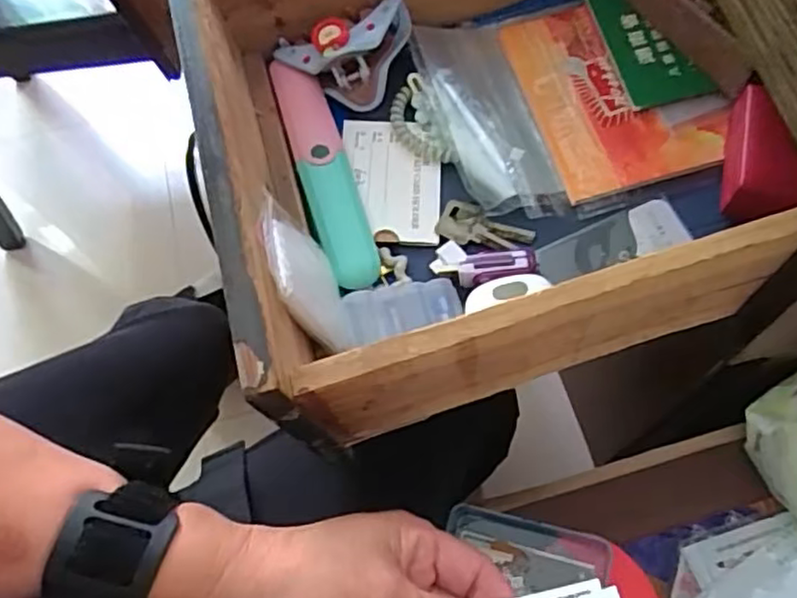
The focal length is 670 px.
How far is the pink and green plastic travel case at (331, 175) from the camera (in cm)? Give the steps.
Edges: (286, 64), (360, 290)
Real size ≈ 14.1 cm
Size in pixels = √((360 − 286)² + (290 − 64)²) = 238 px
Depth = focal length × real size / size in pixels = 670 × 14.1 / 238 = 39.7 cm
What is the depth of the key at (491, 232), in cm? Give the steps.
Edges: (444, 208), (530, 246)
Real size ≈ 5.5 cm
Size in pixels = √((530 − 444)² + (246 − 208)²) = 94 px
Depth = focal length × real size / size in pixels = 670 × 5.5 / 94 = 39.2 cm
